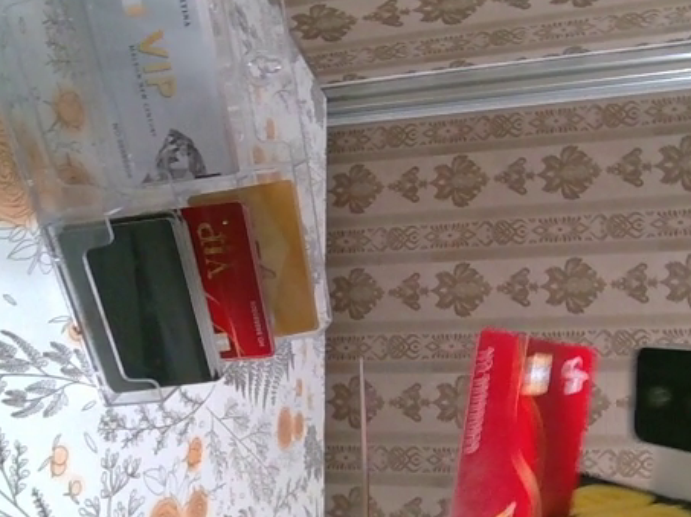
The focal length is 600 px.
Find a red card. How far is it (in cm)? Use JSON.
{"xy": [220, 234], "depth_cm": 29.9}
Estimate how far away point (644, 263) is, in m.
0.699
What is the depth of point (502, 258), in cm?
73.8
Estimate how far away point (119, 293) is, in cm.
28.3
